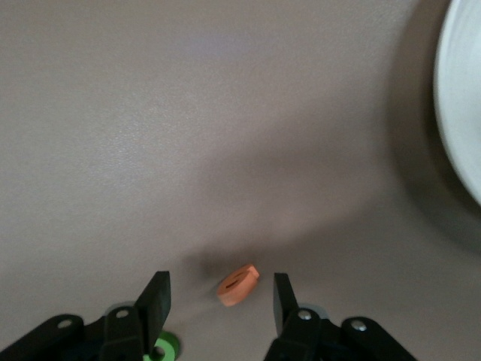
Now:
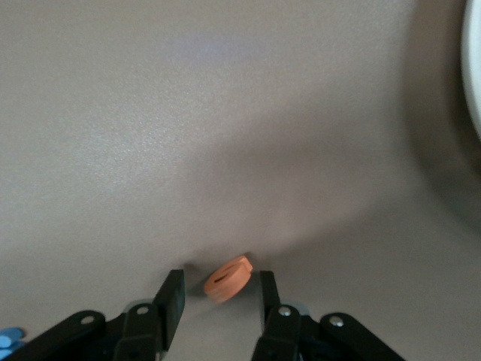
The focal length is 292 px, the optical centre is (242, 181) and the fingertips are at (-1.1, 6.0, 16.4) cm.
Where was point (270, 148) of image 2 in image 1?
[273, 154]
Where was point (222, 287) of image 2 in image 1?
[233, 292]
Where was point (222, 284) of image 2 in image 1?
[232, 289]
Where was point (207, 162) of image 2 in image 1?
[214, 166]
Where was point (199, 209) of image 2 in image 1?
[209, 215]
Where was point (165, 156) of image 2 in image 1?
[175, 161]
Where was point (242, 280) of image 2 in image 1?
[250, 285]
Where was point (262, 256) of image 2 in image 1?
[265, 255]
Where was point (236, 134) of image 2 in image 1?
[242, 140]
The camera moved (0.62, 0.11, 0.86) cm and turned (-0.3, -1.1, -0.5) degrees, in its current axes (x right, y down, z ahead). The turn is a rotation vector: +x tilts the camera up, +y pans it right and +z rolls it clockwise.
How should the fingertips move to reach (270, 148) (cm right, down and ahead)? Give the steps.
Same point in image 1: (273, 154)
Lens distortion: small
With the camera's turn undone = (273, 154) rotated by (0.3, 1.1, 0.5) degrees = (279, 153)
Shift in x = 279 - 270 = 9 px, too small to triangulate
Depth ≈ 15.3 cm
Right of the camera = (x - centre x) * depth / focal length = (270 - 242) * 15.3 / 292 = 1.5 cm
Down from the camera = (y - centre y) * depth / focal length = (148 - 181) * 15.3 / 292 = -1.7 cm
From the fingertips = (right, down, depth) - fingertips = (1.5, -1.7, 15.3) - (-1.1, 6.0, 16.4) = (2.6, -7.7, -1.1) cm
If I closed now, would that point be between the fingertips? no
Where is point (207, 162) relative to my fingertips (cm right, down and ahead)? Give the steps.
Same point in image 1: (214, 166)
Lens distortion: small
With the camera's turn undone = (214, 166) rotated by (0.3, 1.1, 0.5) degrees = (220, 164)
Shift in x = 220 - 207 = 13 px
Pixels from centre = 220 - 242 = -22 px
Depth = (focal length * move right - pixels from centre * move ahead) / shift = (292 * 0.62 - (-22) * 0.86) / 13 = (181.04 - (-18.92)) / 13 = 199.96 / 13 = 15.4 cm
Right of the camera = (x - centre x) * depth / focal length = (207 - 242) * 15.4 / 292 = -1.8 cm
Down from the camera = (y - centre y) * depth / focal length = (162 - 181) * 15.4 / 292 = -1.0 cm
From the fingertips = (right, down, depth) - fingertips = (-1.8, -1.0, 15.4) - (-1.1, 6.0, 16.4) = (-0.7, -7.0, -1.0) cm
If I closed now, would that point be between the fingertips? no
